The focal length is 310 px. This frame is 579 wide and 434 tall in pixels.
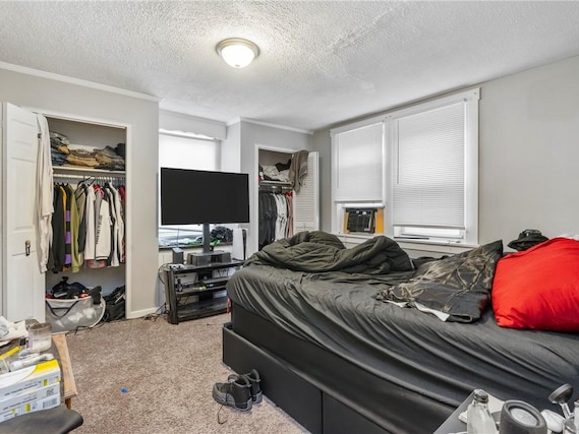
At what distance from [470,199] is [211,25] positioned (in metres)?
2.99

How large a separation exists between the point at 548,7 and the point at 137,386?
3.75 meters

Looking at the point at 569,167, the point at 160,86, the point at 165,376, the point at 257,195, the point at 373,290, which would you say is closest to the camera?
the point at 373,290

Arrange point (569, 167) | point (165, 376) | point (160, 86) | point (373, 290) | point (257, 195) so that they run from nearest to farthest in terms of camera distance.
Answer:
point (373, 290)
point (165, 376)
point (569, 167)
point (160, 86)
point (257, 195)

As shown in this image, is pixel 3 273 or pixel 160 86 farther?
pixel 160 86

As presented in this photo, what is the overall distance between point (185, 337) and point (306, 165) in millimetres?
3094

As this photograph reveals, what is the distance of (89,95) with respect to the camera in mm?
3204

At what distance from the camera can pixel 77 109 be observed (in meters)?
3.15

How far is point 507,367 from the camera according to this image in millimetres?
1104

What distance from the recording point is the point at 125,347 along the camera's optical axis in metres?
2.77

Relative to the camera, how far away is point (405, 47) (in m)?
2.56

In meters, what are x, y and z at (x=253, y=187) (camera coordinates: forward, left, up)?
(4.49, 0.52, 0.42)

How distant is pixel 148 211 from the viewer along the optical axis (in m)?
3.59

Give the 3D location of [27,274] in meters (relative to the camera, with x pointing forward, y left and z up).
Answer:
(2.68, 2.29, -0.51)

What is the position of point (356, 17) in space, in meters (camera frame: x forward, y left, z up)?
(2.17, -0.46, 1.38)

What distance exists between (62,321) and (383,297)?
3185mm

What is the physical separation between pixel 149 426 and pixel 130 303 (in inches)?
78.4

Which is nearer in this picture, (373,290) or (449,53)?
(373,290)

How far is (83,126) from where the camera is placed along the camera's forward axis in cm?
359

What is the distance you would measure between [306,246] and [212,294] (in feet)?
6.68

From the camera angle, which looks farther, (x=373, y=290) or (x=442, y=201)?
(x=442, y=201)

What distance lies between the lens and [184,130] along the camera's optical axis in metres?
4.25

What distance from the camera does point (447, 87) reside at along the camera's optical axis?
3.41 metres
